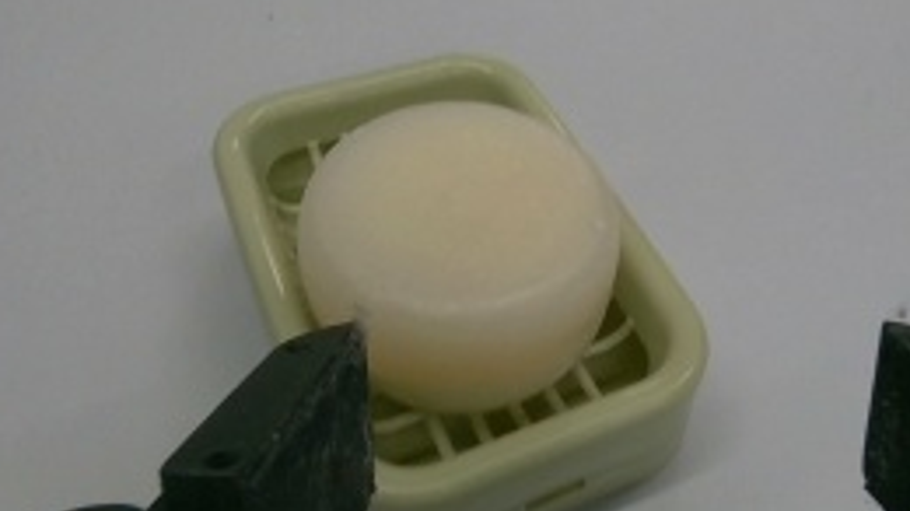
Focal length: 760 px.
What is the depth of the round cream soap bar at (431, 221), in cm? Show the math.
Real span ≈ 6.8 cm
Endpoints: (346, 136), (571, 361)
Apparent span = √((571 − 346)² + (361 − 136)²) = 318 px
Depth = focal length × real span ÷ apparent span = 760 × 6.8 ÷ 318 = 16.3 cm
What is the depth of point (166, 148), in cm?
22.7
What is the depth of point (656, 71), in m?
0.266
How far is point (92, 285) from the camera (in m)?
0.196
